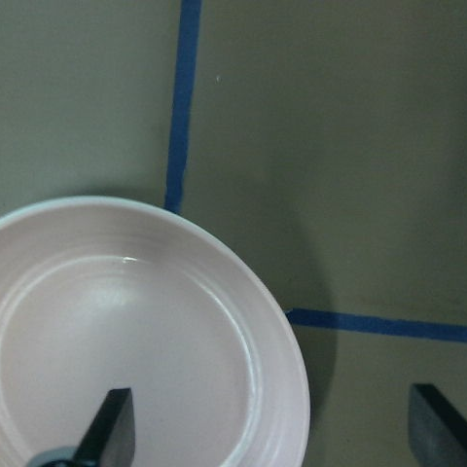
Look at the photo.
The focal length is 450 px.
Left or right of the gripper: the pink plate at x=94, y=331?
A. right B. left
B. left

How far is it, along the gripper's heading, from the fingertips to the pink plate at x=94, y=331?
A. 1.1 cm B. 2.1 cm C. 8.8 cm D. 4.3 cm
C. 8.8 cm

